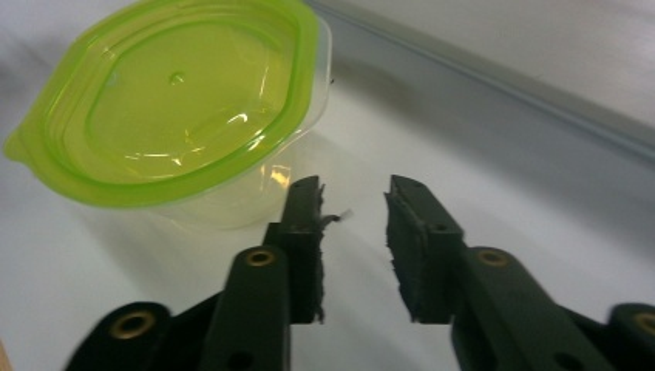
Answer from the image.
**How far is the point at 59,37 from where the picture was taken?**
25.3 centimeters

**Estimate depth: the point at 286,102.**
10.6 centimeters

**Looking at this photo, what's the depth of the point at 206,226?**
15.8 centimeters

